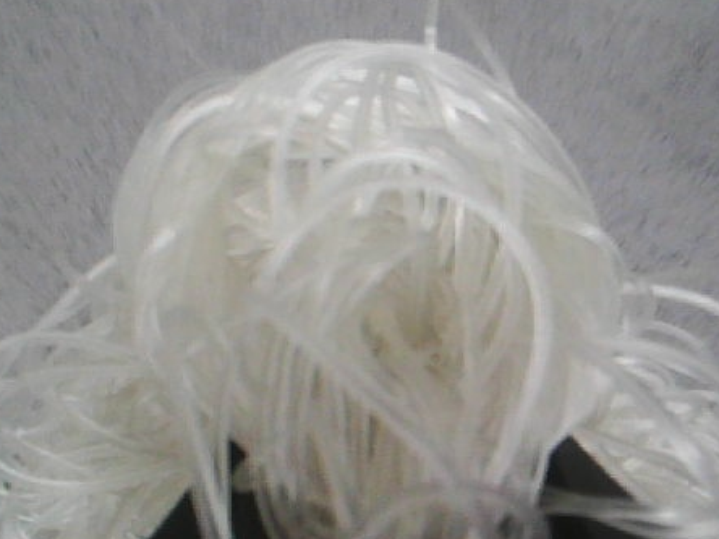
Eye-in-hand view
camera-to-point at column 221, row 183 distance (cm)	13
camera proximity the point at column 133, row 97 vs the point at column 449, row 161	point at column 449, row 161
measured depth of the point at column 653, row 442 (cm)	19
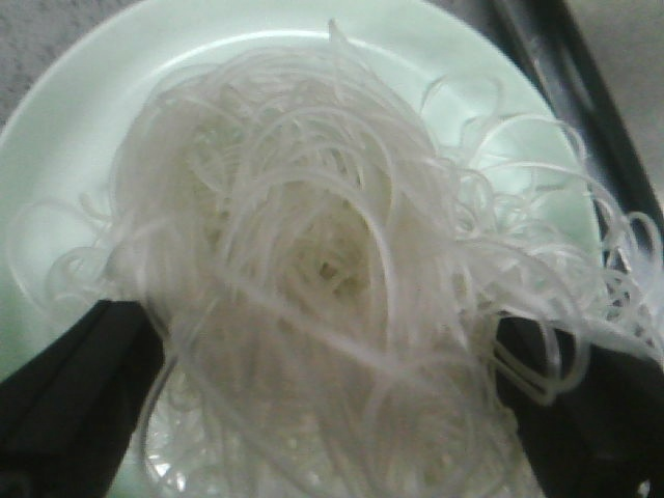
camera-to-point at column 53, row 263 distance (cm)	15
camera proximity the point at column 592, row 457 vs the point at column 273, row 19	point at column 592, row 457
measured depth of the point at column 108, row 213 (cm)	16
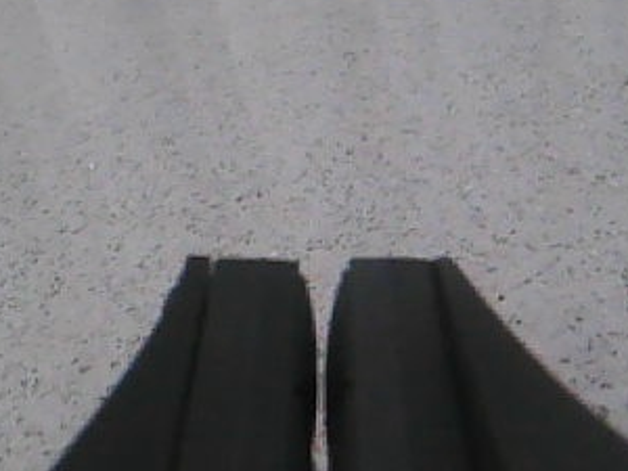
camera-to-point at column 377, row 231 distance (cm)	32
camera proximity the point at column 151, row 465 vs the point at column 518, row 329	point at column 151, row 465
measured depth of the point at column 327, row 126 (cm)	40
